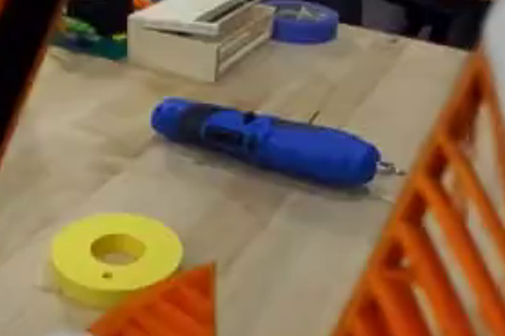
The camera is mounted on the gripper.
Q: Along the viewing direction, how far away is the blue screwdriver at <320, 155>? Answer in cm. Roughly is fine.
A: Close to 55 cm.
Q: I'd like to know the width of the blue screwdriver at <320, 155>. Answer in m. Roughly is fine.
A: Best guess: 0.04 m.
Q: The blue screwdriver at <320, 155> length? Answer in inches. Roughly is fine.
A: I'd say 8 in.
